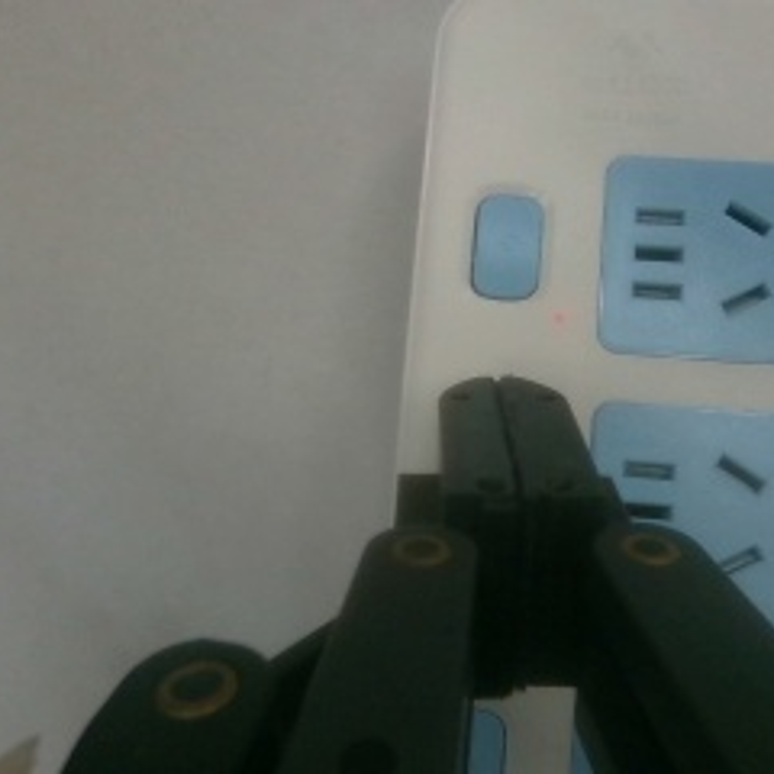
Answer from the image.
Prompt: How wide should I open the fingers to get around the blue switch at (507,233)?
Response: 1.1 cm

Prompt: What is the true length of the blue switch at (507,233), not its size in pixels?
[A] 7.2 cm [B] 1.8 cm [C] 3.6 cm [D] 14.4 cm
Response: [B]

